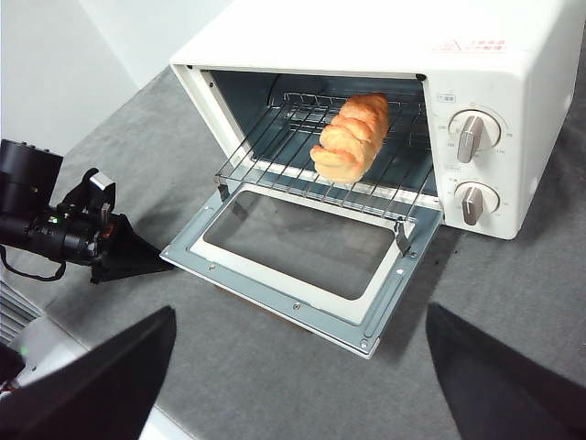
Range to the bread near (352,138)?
40 cm.

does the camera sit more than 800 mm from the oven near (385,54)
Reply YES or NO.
NO.

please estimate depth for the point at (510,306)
37 cm.

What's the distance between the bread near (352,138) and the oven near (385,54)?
9 cm.

